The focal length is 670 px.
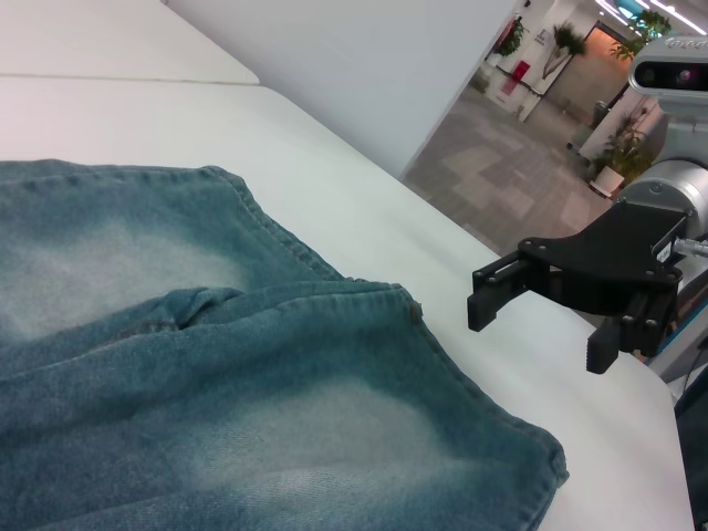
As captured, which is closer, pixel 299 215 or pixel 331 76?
pixel 299 215

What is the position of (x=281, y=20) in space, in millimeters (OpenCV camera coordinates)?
(-80, -307, 837)

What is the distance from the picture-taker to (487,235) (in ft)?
10.390

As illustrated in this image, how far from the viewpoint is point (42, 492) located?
0.745 ft

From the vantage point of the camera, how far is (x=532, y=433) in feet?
1.336

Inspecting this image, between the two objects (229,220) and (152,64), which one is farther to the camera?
(152,64)

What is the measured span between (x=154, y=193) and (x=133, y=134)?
87 millimetres

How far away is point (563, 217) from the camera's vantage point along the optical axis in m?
4.351

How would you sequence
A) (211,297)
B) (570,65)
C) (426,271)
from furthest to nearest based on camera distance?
(570,65) > (426,271) > (211,297)

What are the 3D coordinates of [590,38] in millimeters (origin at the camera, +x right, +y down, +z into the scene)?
(1950, -1851, 5452)

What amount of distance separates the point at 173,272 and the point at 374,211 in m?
0.309

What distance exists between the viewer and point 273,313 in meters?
0.354

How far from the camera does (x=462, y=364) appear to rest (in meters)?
0.500

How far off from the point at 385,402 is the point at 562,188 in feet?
16.451

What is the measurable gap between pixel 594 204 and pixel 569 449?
16.994 feet

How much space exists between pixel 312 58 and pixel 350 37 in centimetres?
5.5

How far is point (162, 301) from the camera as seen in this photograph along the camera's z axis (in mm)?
312

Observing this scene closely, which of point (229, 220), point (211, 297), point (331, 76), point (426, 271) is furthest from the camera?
point (331, 76)

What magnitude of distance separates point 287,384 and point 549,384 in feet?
0.940

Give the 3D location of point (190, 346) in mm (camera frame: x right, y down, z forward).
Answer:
(-70, 35, 304)

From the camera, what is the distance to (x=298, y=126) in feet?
2.507

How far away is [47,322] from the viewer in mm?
307

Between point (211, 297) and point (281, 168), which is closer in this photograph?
point (211, 297)
